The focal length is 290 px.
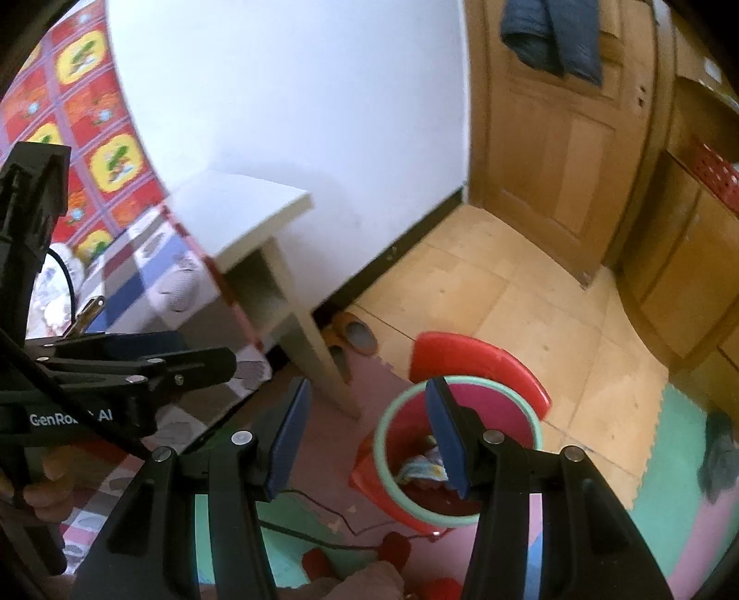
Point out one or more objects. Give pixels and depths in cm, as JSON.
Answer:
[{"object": "trash", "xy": [418, 466], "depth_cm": 39.4}]

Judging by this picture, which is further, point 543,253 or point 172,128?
point 543,253

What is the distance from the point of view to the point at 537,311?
1.030 m

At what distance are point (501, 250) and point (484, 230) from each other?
0.571 ft

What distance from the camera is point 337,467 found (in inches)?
30.76

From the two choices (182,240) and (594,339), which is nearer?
(182,240)

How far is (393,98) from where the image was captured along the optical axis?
795 millimetres

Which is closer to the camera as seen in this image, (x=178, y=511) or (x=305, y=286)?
(x=178, y=511)

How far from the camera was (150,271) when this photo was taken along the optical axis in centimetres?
27.2

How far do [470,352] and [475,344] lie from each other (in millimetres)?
18

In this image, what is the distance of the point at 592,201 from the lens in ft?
2.732

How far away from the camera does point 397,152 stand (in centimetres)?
96.3

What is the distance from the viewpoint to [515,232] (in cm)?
133.9

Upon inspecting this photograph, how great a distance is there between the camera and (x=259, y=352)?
34.1 centimetres

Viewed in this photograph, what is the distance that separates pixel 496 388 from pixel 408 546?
1.898 ft

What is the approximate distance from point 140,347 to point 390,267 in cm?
119.7

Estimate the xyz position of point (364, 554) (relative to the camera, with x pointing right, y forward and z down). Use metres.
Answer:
(-0.017, 0.594, 0.704)

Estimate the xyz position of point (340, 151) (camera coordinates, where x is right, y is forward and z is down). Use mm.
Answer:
(-92, 776, -488)
